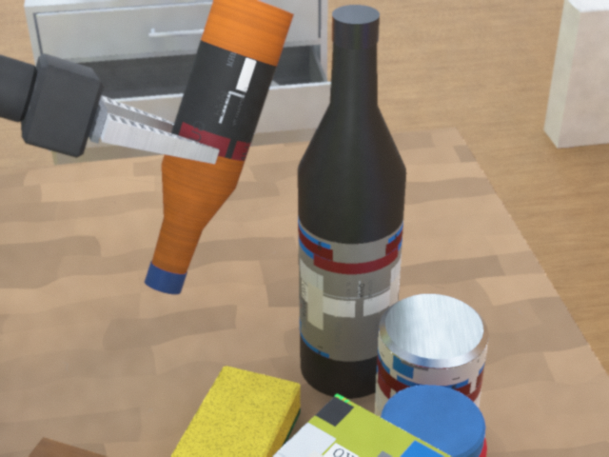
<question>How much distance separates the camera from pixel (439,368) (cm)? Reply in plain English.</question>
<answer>Measured from the camera, pixel (439,368) is 61.4cm away.</answer>
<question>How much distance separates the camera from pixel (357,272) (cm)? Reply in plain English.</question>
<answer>Measured from the camera, pixel (357,272) is 66.5cm away.</answer>
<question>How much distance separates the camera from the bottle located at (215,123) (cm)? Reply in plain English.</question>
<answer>Measured from the camera, the bottle located at (215,123) is 69.0cm away.</answer>
